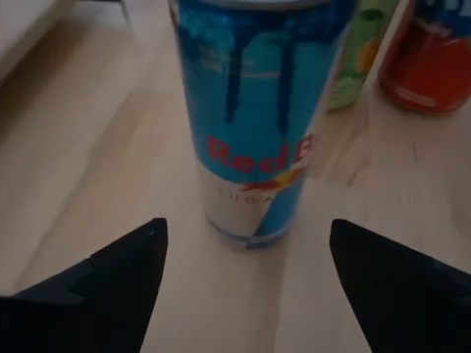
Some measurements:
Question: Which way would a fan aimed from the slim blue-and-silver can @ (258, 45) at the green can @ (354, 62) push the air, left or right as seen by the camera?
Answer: right

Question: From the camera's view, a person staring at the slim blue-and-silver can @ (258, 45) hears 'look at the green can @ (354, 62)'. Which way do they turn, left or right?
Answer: right

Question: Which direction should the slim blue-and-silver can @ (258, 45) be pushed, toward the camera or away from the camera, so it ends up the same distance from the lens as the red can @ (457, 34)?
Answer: away from the camera

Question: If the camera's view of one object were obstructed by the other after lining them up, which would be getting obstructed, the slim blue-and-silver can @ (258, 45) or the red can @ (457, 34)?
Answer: the red can

